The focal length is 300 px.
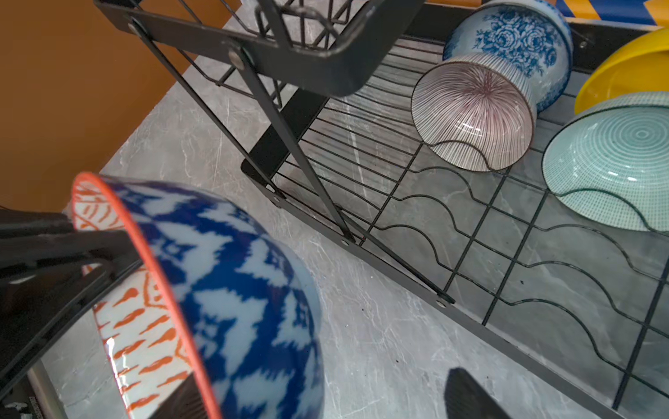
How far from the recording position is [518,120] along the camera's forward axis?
11.28 inches

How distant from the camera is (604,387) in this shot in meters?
0.229

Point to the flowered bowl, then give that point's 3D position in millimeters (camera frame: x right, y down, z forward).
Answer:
(520, 38), at (190, -163, 310)

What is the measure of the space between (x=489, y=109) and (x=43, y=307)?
358 millimetres

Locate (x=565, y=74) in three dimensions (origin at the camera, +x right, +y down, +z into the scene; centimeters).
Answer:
(20.4, -11.1, 26.8)

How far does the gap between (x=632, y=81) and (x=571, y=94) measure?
0.275 ft

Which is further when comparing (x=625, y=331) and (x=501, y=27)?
(x=501, y=27)

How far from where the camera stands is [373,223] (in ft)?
1.115

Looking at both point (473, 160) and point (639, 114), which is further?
point (473, 160)

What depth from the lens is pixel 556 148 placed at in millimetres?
251

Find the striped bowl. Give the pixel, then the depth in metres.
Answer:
(473, 117), 0.324 metres

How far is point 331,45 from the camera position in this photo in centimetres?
9.7

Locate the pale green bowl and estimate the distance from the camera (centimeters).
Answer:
(651, 159), 24.5 centimeters

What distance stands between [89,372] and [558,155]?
1.849ft

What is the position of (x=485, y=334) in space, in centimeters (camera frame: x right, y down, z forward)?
(12.6, 9.8, 25.4)

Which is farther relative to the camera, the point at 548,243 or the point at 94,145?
the point at 94,145

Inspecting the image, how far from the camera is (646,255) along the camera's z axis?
254 mm

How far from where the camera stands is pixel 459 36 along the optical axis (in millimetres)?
312

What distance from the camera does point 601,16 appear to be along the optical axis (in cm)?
38.3

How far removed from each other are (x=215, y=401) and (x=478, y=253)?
0.943ft
